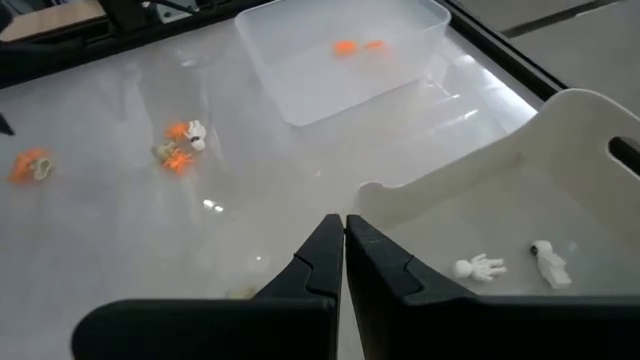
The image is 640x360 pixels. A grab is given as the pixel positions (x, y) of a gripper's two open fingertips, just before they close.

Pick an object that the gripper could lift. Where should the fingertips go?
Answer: [[463, 246], [494, 299]]

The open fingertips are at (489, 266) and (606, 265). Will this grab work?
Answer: No

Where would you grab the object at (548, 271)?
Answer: [[523, 269], [571, 261]]

